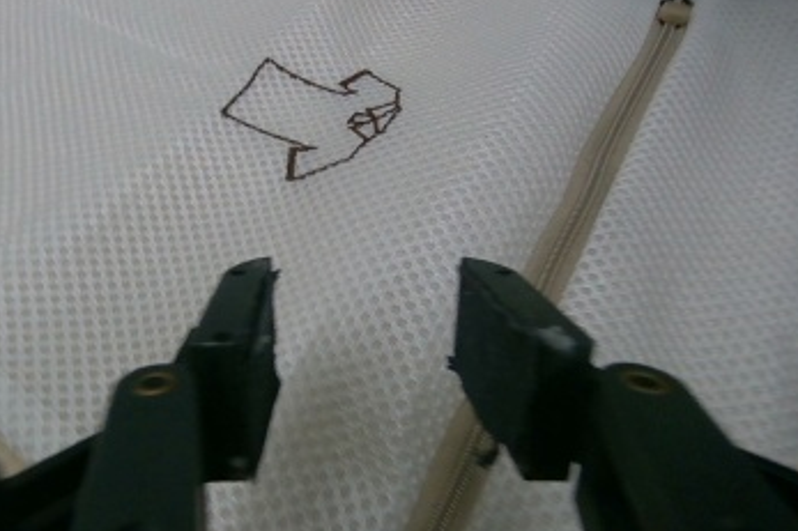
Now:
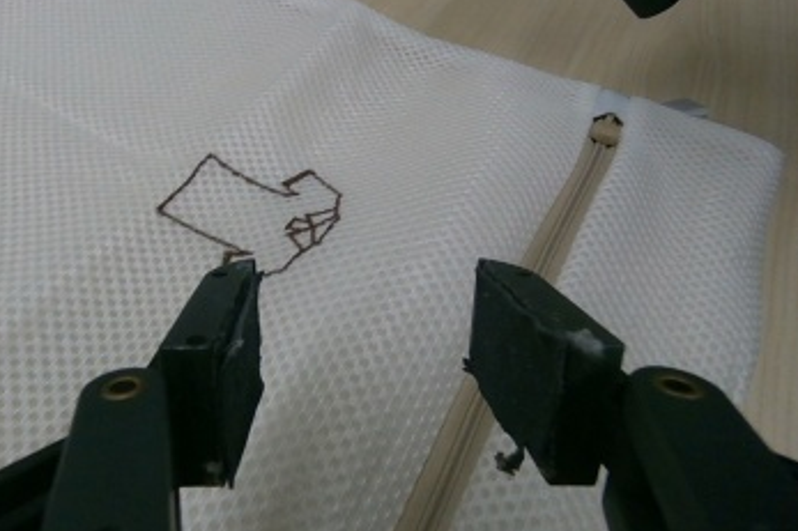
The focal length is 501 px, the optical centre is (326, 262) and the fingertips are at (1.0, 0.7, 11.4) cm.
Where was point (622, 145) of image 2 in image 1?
[692, 24]
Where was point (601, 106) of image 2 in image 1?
out of view
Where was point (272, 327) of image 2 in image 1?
[339, 218]
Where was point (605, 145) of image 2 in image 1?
[674, 26]
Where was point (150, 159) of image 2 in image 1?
[209, 67]
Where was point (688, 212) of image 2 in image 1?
[767, 88]
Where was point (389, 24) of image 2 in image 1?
out of view
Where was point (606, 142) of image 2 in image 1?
[675, 22]
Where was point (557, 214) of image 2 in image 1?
[624, 94]
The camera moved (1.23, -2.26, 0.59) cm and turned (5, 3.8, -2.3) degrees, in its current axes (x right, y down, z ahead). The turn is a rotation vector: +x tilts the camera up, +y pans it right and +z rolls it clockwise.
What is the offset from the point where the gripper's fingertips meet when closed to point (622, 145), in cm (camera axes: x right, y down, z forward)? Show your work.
In image 1: (692, 24)
Lens distortion: small
Corrected for the turn = (692, 24) rotated by (-5, -3.8, 2.3) degrees = (640, 97)
Shift in y = 97 - 145 = -48 px
Pixels from centre = 97 - 262 = -165 px
Depth = (focal length * move down - pixels from centre * move ahead) / shift = (501 * (-2.26) - (-165) * 0.59) / (-48) = (-1132.26 - (-97.35)) / (-48) = -1034.91 / (-48) = 21.6 cm
Right of the camera = (x - centre x) * depth / focal length = (622 - 326) * 21.6 / 501 = 12.8 cm
Down from the camera = (y - centre y) * depth / focal length = (145 - 262) * 21.6 / 501 = -5.0 cm
Offset = (right, down, depth) - fingertips = (12.8, -5.0, 21.6) - (1.0, 0.7, 11.4) = (11.8, -5.7, 10.2) cm
Between the fingers? no
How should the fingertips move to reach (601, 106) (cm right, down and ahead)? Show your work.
In image 1: out of view, so can't triangulate
Estimated depth: about 23.2 cm
Right of the camera = (x - centre x) * depth / focal length = (601 - 326) * 23.2 / 501 = 12.7 cm
Down from the camera = (y - centre y) * depth / focal length = (106 - 262) * 23.2 / 501 = -7.2 cm
Offset = (right, down, depth) - fingertips = (12.7, -7.2, 23.2) - (1.0, 0.7, 11.4) = (11.7, -7.9, 11.8) cm
Between the fingers? no
